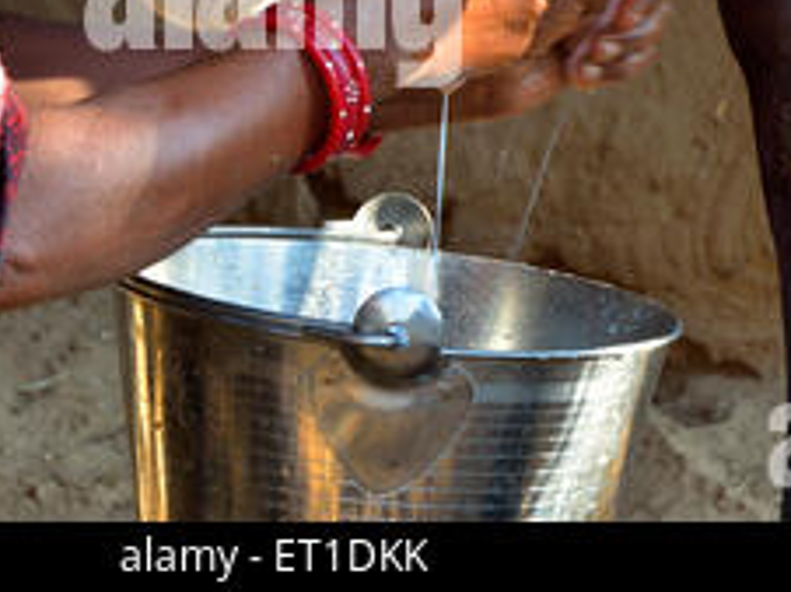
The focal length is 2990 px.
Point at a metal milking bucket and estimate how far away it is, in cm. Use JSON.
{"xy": [379, 380], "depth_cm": 143.2}
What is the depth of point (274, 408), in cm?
153.2
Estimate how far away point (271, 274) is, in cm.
173.1
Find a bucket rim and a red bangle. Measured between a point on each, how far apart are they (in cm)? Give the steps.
Bucket rim: pixel (320, 324), depth ≈ 145.4 cm
Red bangle: pixel (334, 82), depth ≈ 132.1 cm
Difference in the image plane ≈ 11.9 cm
Depth difference = 145.4 - 132.1 = 13.3 cm
Straight-line distance = √(difference in the image plane² + depth difference²) = √(11.9² + 13.3²) = 17.8 cm
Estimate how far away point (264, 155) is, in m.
1.31
